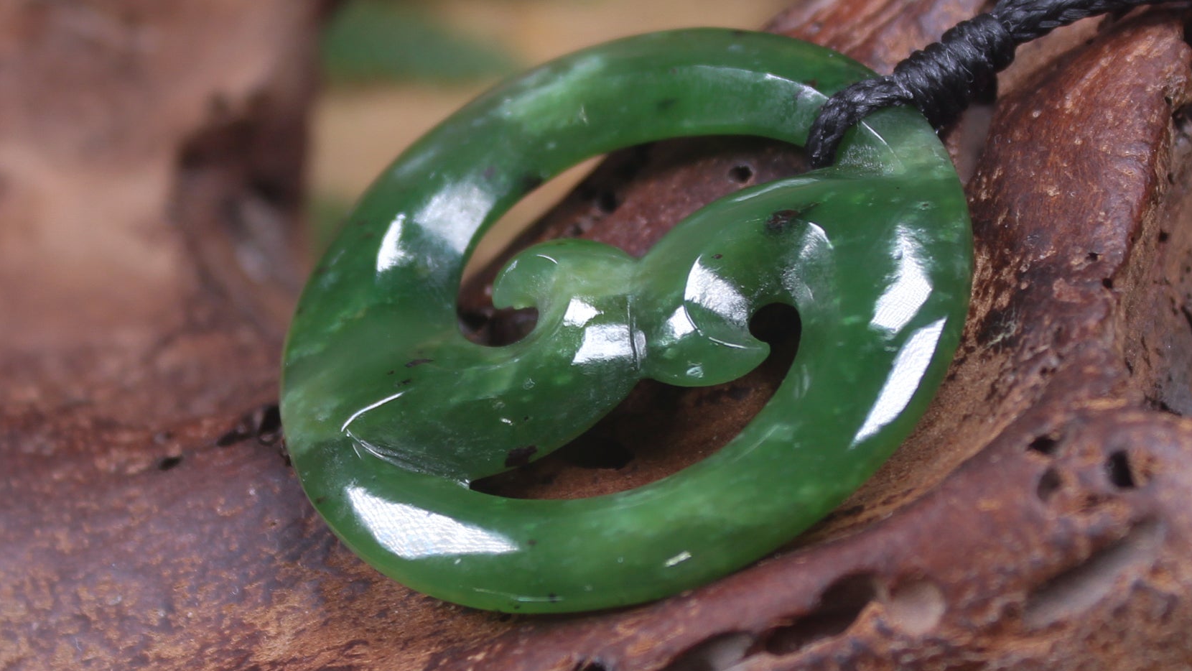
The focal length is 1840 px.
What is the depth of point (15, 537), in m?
0.120
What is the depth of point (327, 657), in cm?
10.6
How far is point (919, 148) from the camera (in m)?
0.106
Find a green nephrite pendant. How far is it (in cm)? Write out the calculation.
Pixel: (620, 327)
Edges: (299, 472), (958, 183)
Size in the image = √((958 - 299)² + (472 - 183)²) = 720 px
Physical size ≈ 4.1 cm
Depth = focal length × physical size / size in the image = 1840 × 4.1 / 720 = 10.5 cm
